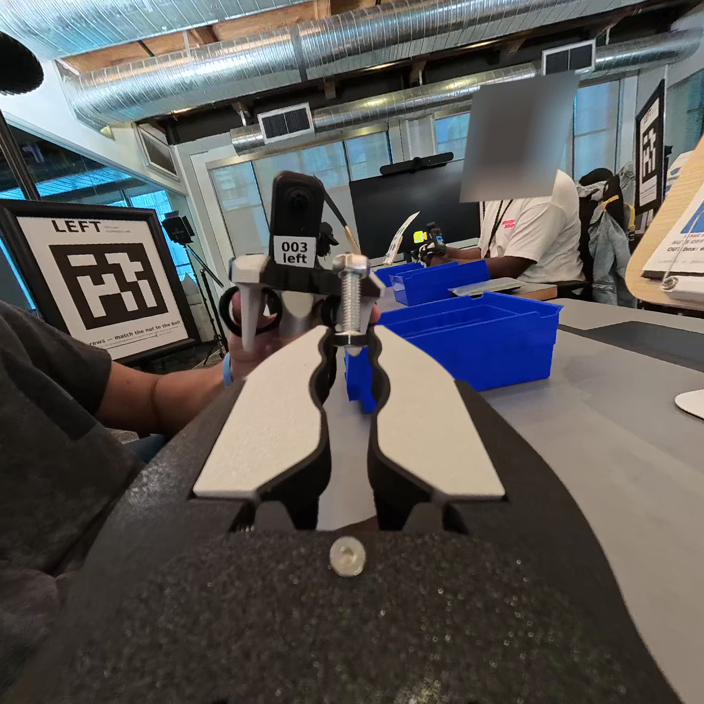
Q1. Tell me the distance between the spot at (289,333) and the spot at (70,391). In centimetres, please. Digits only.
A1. 30.9

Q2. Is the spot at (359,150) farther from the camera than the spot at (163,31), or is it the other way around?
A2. spot at (359,150)

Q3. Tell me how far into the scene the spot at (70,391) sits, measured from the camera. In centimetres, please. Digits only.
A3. 35.1

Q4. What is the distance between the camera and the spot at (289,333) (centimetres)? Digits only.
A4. 24.3

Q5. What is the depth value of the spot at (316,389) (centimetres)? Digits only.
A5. 9.4

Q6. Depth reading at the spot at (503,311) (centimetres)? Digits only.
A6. 51.3

